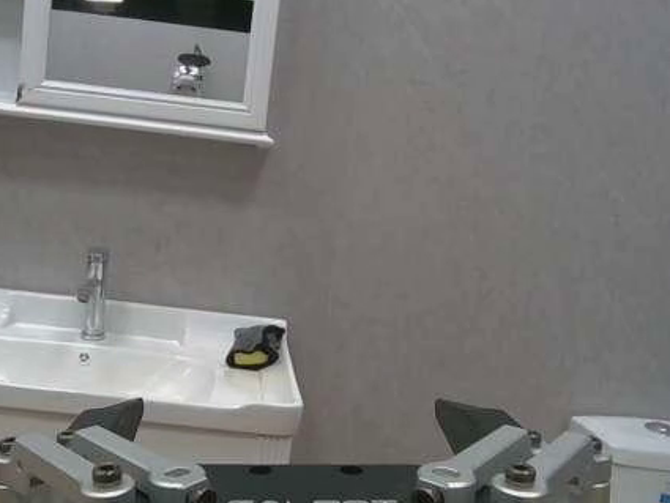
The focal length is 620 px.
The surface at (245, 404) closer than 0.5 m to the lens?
nope
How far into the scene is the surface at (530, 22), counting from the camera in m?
~1.35 m
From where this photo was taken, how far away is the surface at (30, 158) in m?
~1.23 m
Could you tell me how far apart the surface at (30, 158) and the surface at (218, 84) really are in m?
~0.43 m
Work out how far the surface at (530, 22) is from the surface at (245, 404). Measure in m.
~1.00 m
